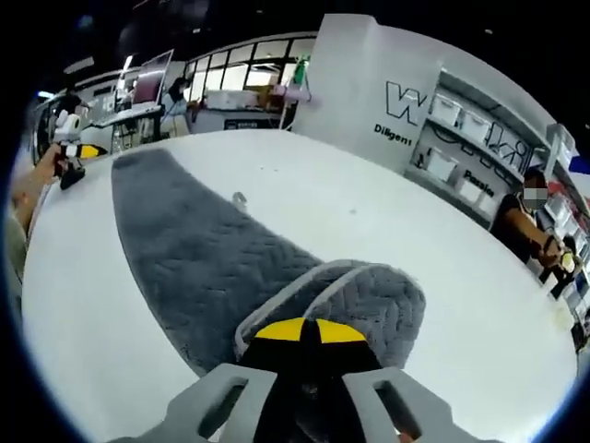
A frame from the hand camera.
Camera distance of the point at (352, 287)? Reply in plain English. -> Measured from the camera, the point at (352, 287) is 14.6 cm away.
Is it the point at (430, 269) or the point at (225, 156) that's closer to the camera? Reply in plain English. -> Between the point at (430, 269) and the point at (225, 156), the one more in the foreground is the point at (430, 269).
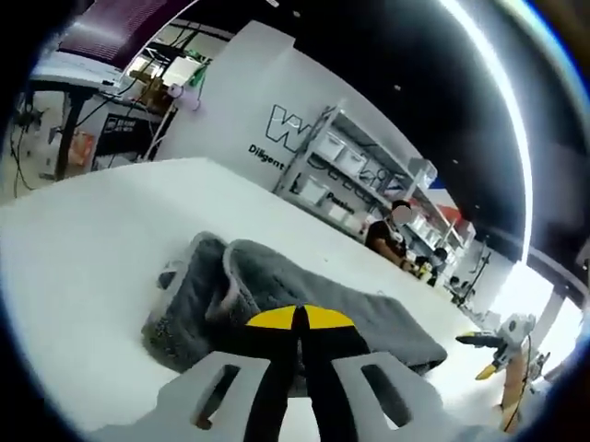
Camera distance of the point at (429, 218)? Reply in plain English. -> Measured from the camera, the point at (429, 218) is 356.1 cm away.
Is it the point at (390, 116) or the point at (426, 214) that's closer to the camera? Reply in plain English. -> Between the point at (390, 116) and the point at (426, 214), the one more in the foreground is the point at (390, 116).
